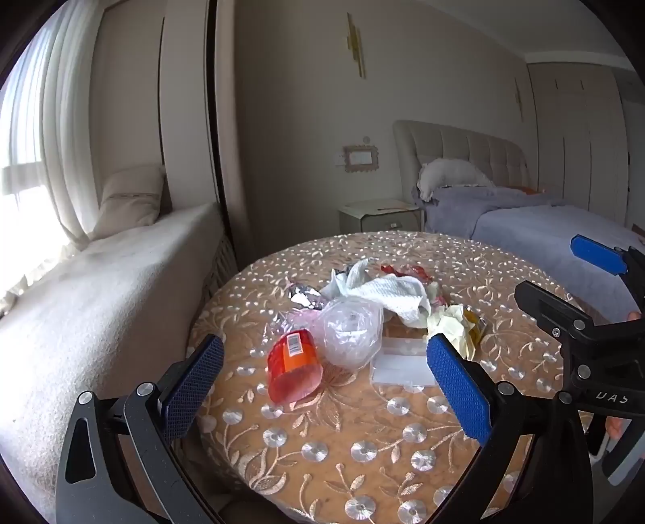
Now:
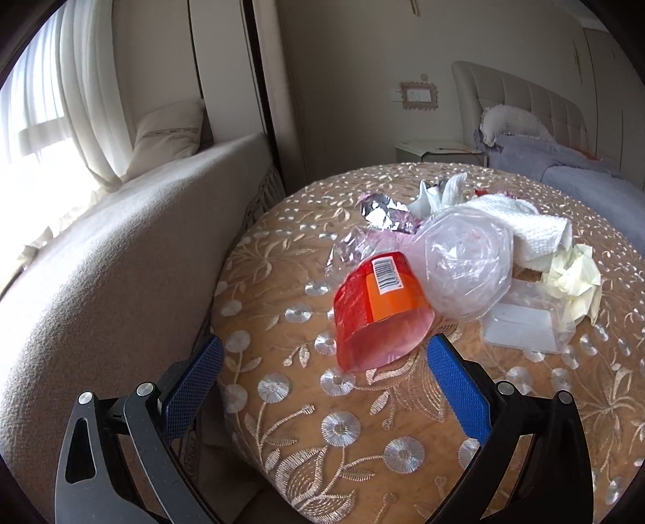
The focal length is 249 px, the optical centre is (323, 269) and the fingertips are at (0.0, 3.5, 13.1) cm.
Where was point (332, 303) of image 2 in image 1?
[267, 362]
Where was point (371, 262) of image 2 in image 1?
[286, 336]
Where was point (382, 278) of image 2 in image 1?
[291, 347]
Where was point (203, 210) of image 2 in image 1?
[173, 291]
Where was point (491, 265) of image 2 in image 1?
[363, 335]
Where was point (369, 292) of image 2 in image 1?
[284, 355]
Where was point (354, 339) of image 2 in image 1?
[276, 382]
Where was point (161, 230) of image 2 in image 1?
[148, 310]
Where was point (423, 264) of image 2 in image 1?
[323, 335]
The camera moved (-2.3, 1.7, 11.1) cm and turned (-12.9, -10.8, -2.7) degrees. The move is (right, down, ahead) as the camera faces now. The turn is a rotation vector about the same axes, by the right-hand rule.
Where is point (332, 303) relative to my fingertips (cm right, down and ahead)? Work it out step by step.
Same point in image 1: (267, 362)
Lens distortion: too large to triangulate
Depth ≈ 22.0 cm
Right of the camera = (x - centre x) · depth / focal length = (332 - 323) · 22.0 / 249 = 0.8 cm
Down from the camera = (y - centre y) · depth / focal length = (303 - 269) · 22.0 / 249 = 3.0 cm
From the fingertips = (right, down, depth) - fingertips = (0.8, 3.0, 22.0) - (0.0, 3.5, 13.1) = (0.8, -0.5, 8.9) cm
Between the fingers? no
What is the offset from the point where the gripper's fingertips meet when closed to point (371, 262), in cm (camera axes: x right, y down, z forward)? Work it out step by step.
Same point in image 1: (286, 336)
Lens distortion: small
Corrected for the turn = (286, 336) rotated by (12.9, 10.8, 2.7) degrees = (332, 277)
Parallax in x = 332 - 371 = -39 px
Pixels from centre = 332 - 323 = 9 px
Depth = (focal length · move right - pixels from centre · move ahead) / parallax = (249 · (-2.3) - 9 · 11.1) / (-39) = (-572.7 - 99.9) / (-39) = -672.6 / (-39) = 17.2 cm
Right of the camera = (x - centre x) · depth / focal length = (371 - 323) · 17.2 / 249 = 3.3 cm
Down from the camera = (y - centre y) · depth / focal length = (262 - 269) · 17.2 / 249 = -0.5 cm
From the fingertips = (right, down, depth) - fingertips = (3.3, -0.5, 17.2) - (0.0, 3.5, 13.1) = (3.3, -4.0, 4.1) cm
Between the fingers? no
